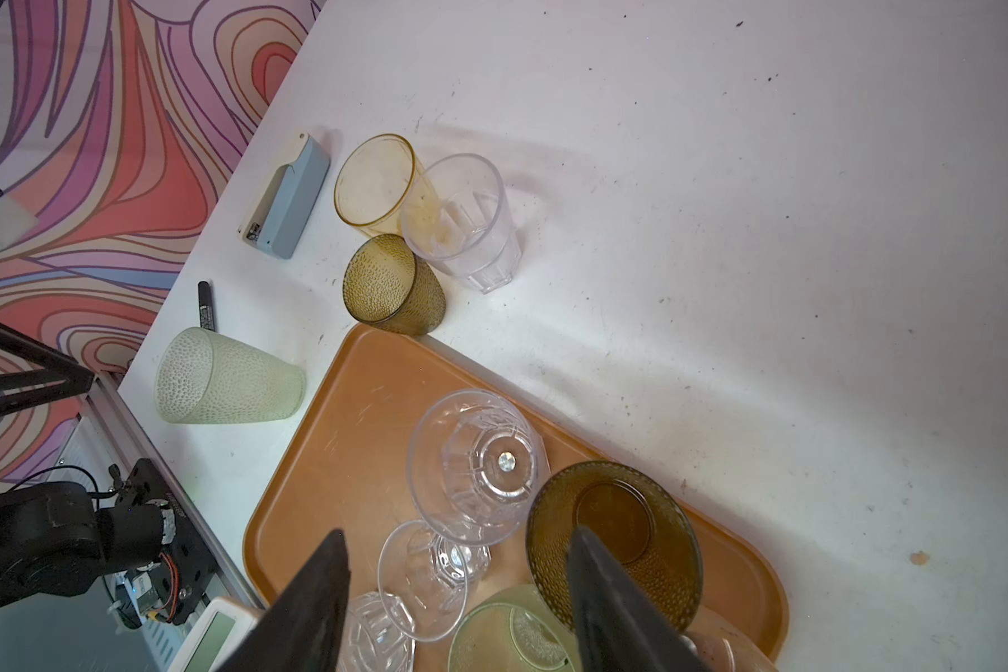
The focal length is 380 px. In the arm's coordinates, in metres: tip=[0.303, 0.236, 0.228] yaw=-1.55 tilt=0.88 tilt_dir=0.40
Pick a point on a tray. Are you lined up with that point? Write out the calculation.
Tray: pixel (336, 484)
Going straight down, the gripper lands at: (538, 510)
Error right in the picture ≈ -0.212 m
Error up in the picture ≈ 0.010 m
Picture right, in the arm's axes = (cos(yaw), sin(yaw)) = (cos(-1.55), sin(-1.55)) = (0.021, -1.000)
Picture up, in the arm's axes = (-sin(yaw), cos(yaw)) = (1.000, 0.021)
Move = error right * picture right + error up * picture up = -0.212 * (0.021, -1.000) + 0.010 * (1.000, 0.021) = (0.006, 0.212) m
Target = tip + move = (0.303, 0.236) + (0.006, 0.212) = (0.309, 0.448) m
Length of the move = sqrt(0.006^2 + 0.212^2) = 0.212 m
Lined up (within 0.02 m)? 0.212 >= 0.02, so no
